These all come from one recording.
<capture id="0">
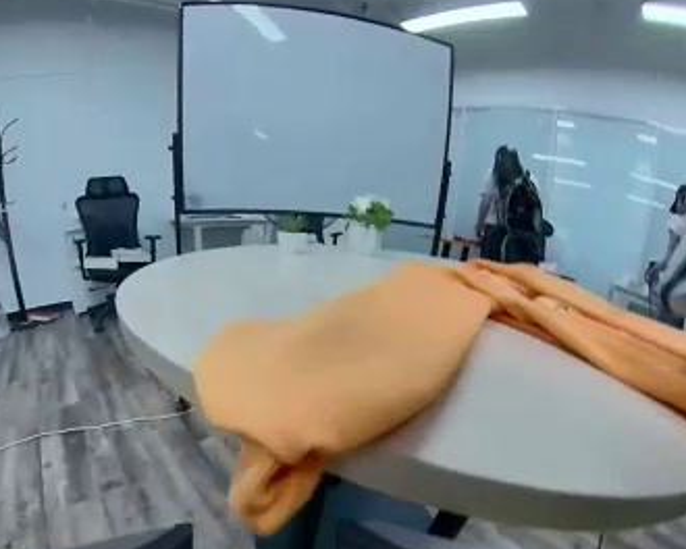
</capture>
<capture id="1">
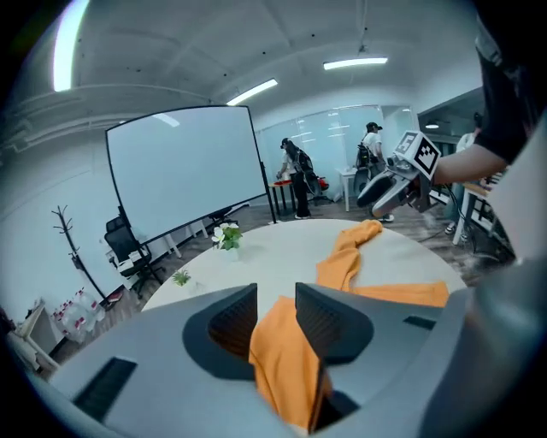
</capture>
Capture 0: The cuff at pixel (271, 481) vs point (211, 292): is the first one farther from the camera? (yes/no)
No
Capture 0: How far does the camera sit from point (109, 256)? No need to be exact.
2.1 m
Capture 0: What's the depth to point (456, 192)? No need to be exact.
4.0 m
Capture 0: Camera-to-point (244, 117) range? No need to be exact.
1.2 m
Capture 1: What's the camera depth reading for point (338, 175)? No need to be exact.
3.0 m
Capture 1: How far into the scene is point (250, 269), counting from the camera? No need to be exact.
0.5 m
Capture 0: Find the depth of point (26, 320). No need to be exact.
1.8 m
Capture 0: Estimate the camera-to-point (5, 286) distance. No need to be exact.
1.7 m
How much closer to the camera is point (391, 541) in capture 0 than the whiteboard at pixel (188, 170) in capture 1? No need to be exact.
0.7 m
